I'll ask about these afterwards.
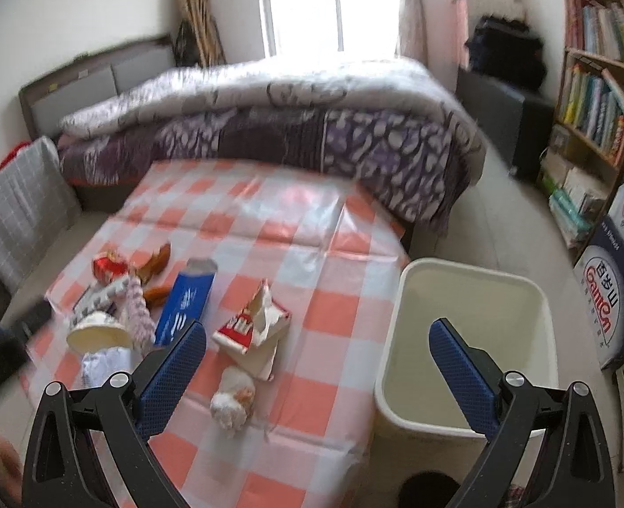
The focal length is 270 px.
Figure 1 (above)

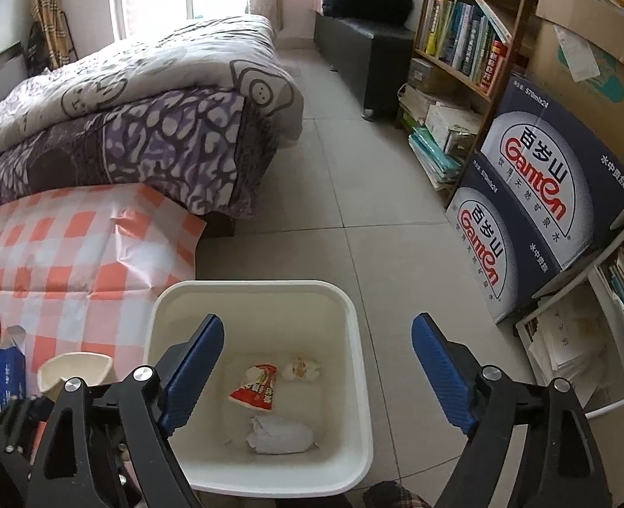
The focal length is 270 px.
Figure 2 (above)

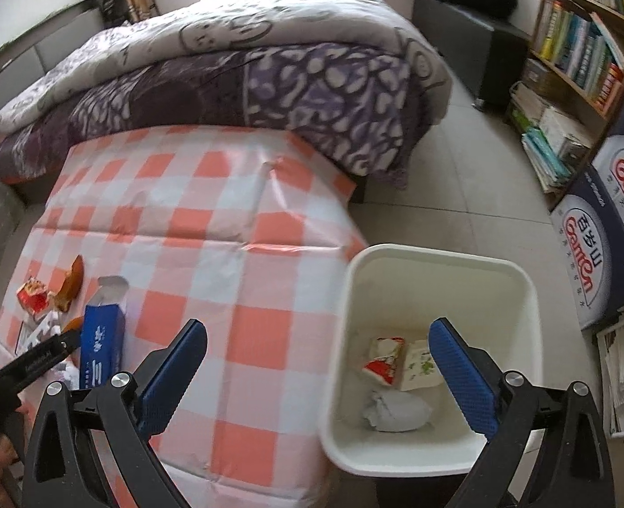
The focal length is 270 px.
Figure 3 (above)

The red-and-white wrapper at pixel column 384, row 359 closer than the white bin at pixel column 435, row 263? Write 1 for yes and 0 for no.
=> 0
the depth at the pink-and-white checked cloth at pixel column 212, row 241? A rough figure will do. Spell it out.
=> Twenty-nine centimetres.
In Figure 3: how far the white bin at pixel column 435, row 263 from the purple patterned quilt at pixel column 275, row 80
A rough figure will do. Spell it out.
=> Thirty-seven centimetres.
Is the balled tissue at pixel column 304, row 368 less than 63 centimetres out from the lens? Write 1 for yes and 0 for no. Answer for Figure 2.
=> 1
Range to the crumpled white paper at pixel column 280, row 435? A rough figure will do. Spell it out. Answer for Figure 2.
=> Thirty-seven centimetres.
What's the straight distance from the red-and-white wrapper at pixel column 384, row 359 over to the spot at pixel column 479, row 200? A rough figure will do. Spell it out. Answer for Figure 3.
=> Fifty-one centimetres.
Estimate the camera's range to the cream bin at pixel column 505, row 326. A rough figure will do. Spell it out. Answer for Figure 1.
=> Thirty-four centimetres.
